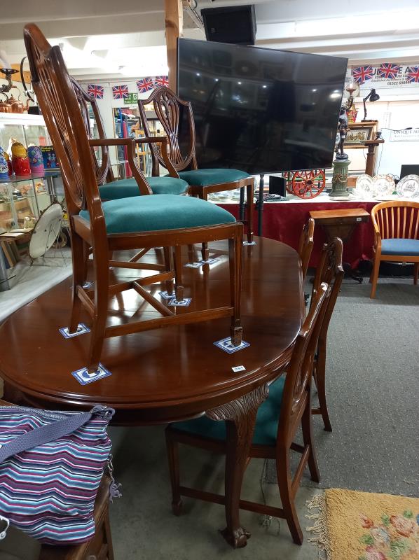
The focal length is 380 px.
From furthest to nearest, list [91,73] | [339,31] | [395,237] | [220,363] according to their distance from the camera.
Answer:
[91,73], [339,31], [395,237], [220,363]

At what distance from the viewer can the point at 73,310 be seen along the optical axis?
1.32 meters

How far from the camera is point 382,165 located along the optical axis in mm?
8570

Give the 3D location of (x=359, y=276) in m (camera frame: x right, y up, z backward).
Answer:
(1.54, 0.04, -3.88)

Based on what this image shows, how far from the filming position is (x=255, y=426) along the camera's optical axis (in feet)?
3.95

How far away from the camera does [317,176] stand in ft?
13.5

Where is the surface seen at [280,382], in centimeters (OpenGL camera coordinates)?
(28, -40, -146)

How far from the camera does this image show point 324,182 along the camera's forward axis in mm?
4148

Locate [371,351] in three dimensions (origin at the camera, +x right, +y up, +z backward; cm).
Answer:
(109, -48, -253)

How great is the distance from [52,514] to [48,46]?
1.08 meters

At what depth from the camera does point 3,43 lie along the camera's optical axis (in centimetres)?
603

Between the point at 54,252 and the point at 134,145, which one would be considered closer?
the point at 134,145

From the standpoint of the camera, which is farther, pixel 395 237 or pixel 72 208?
pixel 395 237

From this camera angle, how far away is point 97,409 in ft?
2.71

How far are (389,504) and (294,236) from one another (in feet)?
9.20

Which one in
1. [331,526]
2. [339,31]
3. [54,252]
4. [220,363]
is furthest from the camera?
[339,31]

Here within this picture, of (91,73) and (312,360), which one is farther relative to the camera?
(91,73)

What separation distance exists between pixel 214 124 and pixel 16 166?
151cm

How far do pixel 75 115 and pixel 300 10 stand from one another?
17.7 feet

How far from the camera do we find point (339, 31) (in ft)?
18.4

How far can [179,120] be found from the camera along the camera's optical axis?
8.76ft

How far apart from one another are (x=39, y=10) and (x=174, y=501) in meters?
5.77

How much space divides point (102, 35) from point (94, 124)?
1987mm
